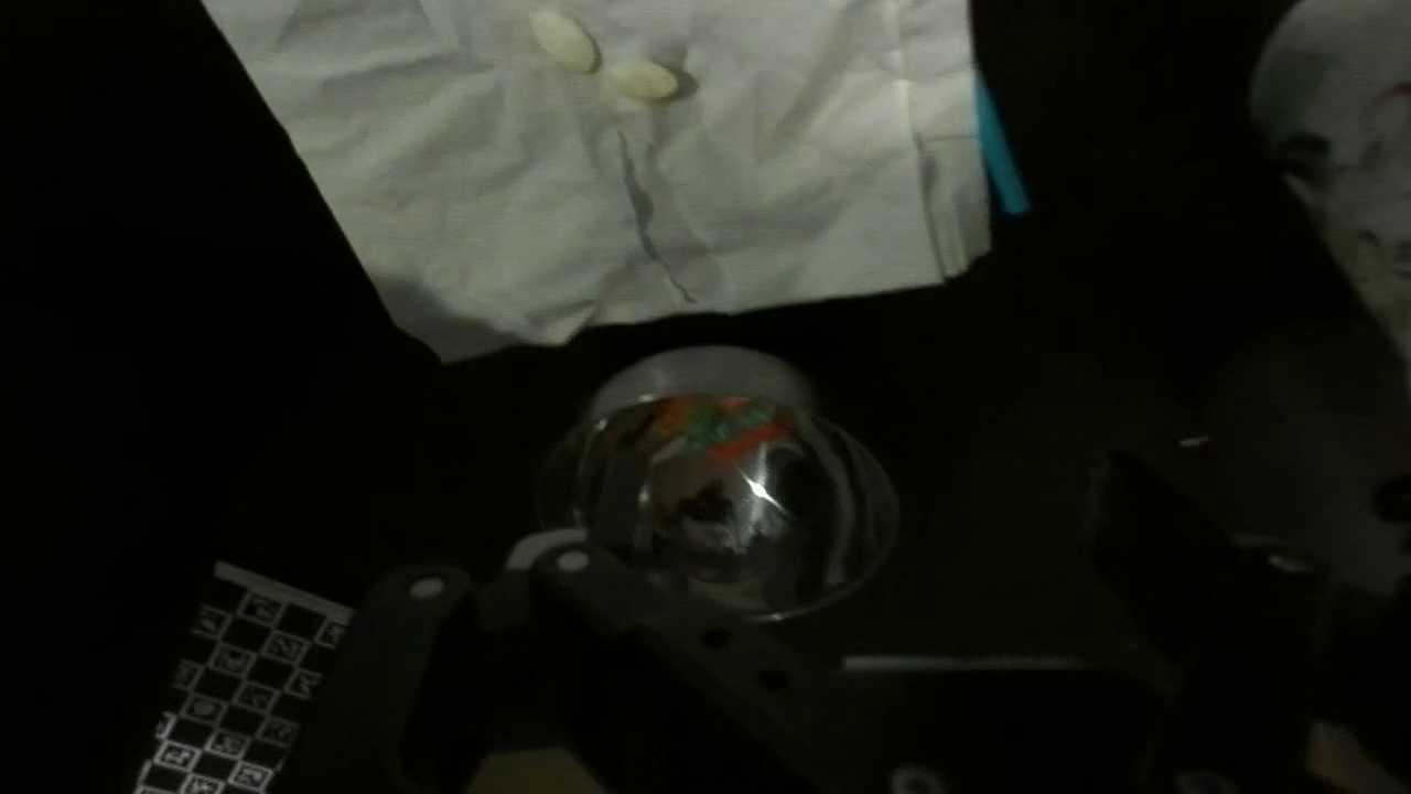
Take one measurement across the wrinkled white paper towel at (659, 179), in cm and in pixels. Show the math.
Actual size ≈ 20.8 cm
Edges: (314, 179), (983, 179)
Size in pixels = 983 - 314 = 669 px
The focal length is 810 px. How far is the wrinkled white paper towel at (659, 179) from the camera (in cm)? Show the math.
Depth = focal length · actual size / size in pixels = 810 · 20.8 / 669 = 25.2 cm
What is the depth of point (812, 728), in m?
0.08
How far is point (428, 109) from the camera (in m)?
0.24
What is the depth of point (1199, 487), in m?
0.33
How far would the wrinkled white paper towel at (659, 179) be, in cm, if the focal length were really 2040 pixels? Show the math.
Depth = focal length · actual size / size in pixels = 2040 · 20.8 / 669 = 63.4 cm
